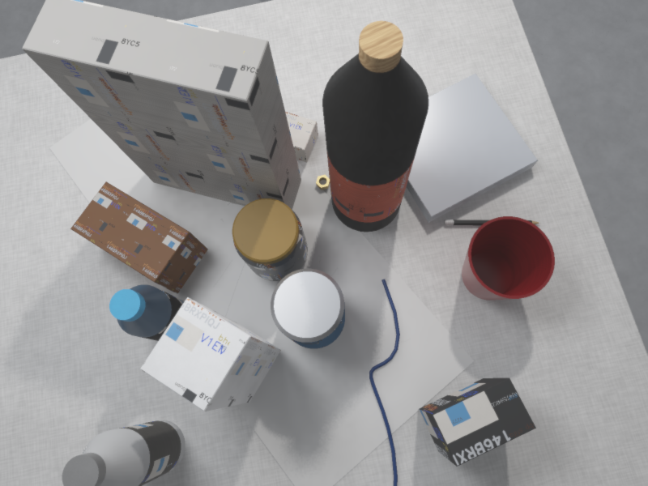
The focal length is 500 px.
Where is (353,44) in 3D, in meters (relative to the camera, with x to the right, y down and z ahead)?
(0.041, -0.276, 0.704)

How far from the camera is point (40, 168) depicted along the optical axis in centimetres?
67.6

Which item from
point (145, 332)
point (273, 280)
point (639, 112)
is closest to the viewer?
point (145, 332)

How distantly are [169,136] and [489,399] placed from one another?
15.55 inches

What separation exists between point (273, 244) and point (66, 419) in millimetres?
326

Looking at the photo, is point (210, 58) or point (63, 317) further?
point (63, 317)

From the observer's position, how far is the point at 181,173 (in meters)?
0.589

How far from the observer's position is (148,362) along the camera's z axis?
41.1cm

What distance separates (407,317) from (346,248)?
11.3 centimetres

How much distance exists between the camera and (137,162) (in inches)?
23.43

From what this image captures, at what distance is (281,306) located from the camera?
0.500 metres

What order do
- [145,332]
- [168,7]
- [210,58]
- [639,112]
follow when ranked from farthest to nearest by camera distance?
1. [168,7]
2. [639,112]
3. [145,332]
4. [210,58]

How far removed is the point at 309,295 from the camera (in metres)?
0.501

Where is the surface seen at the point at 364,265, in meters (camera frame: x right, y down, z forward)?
(0.049, 0.027, 0.619)

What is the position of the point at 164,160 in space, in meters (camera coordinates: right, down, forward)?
(-0.177, -0.091, 0.560)

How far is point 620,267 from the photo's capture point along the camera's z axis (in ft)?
4.905

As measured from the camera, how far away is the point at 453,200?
2.008 feet

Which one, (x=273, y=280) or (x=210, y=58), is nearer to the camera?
(x=210, y=58)

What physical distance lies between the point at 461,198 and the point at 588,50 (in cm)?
142.5

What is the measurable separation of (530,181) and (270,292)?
0.356m

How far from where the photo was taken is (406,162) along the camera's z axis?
45.7 centimetres

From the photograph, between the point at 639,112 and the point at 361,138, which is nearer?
the point at 361,138

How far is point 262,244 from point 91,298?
25.1cm
